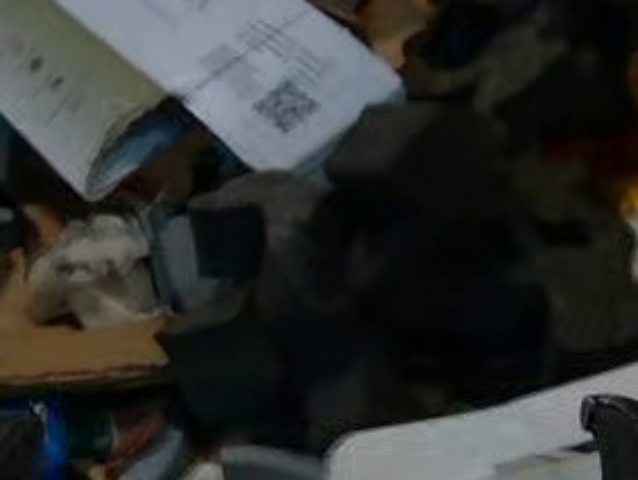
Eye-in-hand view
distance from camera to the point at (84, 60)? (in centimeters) It's about 33.2 centimeters away.
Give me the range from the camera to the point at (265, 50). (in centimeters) It's roughly 33.1 centimeters from the lens.
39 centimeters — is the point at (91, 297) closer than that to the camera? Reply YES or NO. YES
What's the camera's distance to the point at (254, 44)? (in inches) Close to 13.1 inches.
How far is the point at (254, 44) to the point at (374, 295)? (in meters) 0.140 meters
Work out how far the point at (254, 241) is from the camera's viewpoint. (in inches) Somewhere near 9.6 inches.
